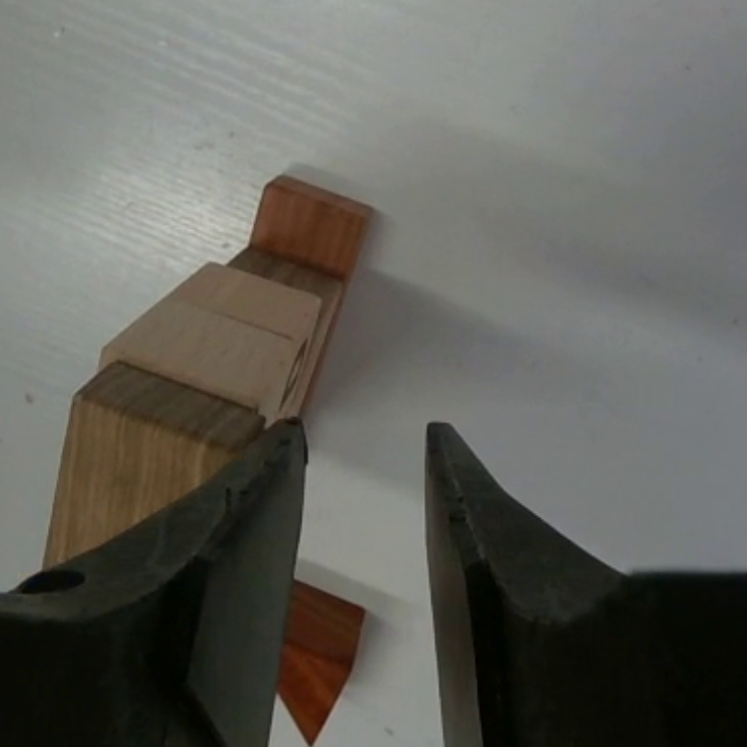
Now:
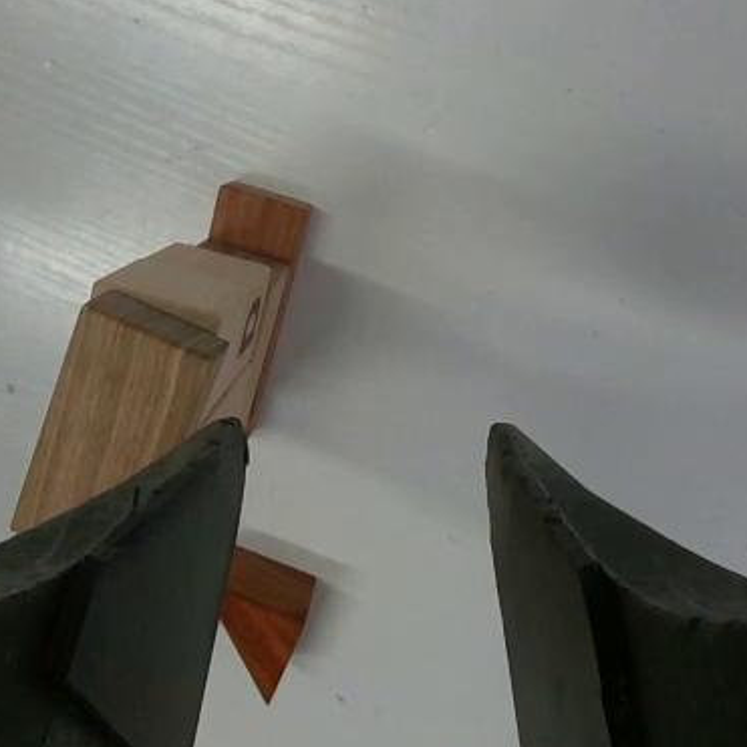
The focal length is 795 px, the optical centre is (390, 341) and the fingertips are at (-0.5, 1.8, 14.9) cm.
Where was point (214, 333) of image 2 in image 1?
[246, 407]
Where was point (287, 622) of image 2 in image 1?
[330, 665]
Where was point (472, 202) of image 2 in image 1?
[560, 204]
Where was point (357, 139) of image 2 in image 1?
[424, 127]
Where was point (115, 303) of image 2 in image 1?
[118, 383]
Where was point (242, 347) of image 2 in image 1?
[285, 396]
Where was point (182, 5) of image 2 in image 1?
out of view
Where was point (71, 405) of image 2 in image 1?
[76, 514]
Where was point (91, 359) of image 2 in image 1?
[92, 459]
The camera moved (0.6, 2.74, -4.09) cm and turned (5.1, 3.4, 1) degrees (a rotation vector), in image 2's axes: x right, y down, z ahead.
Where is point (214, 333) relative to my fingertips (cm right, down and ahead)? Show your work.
Same point in image 1: (246, 407)
Lens distortion: small
Corrected for the turn = (246, 407) rotated by (-5.1, -3.4, -1) degrees = (197, 483)
Shift in y = 483 − 333 = 150 px
Pixels from centre = 483 − 341 = 142 px
Depth = (focal length × move down − pixels from centre × move ahead) ÷ shift = (795 × 2.74 − 142 × (-4.09)) ÷ 150 = (2178.3 − (-580.78)) ÷ 150 = 2759.08 ÷ 150 = 18.4 cm
Right of the camera = (x − centre x) × depth ÷ focal length = (214 − 390) × 18.4 ÷ 795 = -4.1 cm
Down from the camera = (y − centre y) × depth ÷ focal length = (333 − 341) × 18.4 ÷ 795 = -0.2 cm
Offset = (right, down, depth) − fingertips = (-4.1, -0.2, 18.4) − (-0.5, 1.8, 14.9) = (-3.6, -2.0, 3.5) cm
If I closed now, would that point be between the fingertips? no
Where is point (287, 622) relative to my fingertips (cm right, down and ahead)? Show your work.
Same point in image 1: (330, 665)
Lens distortion: small
Corrected for the turn = (330, 665) rotated by (-5.1, -3.4, -1) degrees = (285, 755)
Shift in y = 755 − 622 = 133 px
Pixels from centre = 755 − 341 = 414 px
Depth = (focal length × move down − pixels from centre × move ahead) ÷ shift = (795 × 2.74 − 414 × (-4.09)) ÷ 133 = (2178.3 − (-1693.26)) ÷ 133 = 3871.56 ÷ 133 = 29.1 cm
Right of the camera = (x − centre x) × depth ÷ focal length = (287 − 390) × 29.1 ÷ 795 = -3.8 cm
Down from the camera = (y − centre y) × depth ÷ focal length = (622 − 341) × 29.1 ÷ 795 = 10.3 cm
Offset = (right, down, depth) − fingertips = (-3.8, 10.3, 29.1) − (-0.5, 1.8, 14.9) = (-3.3, 8.5, 14.2) cm
If I closed now, would that point be between the fingertips? no
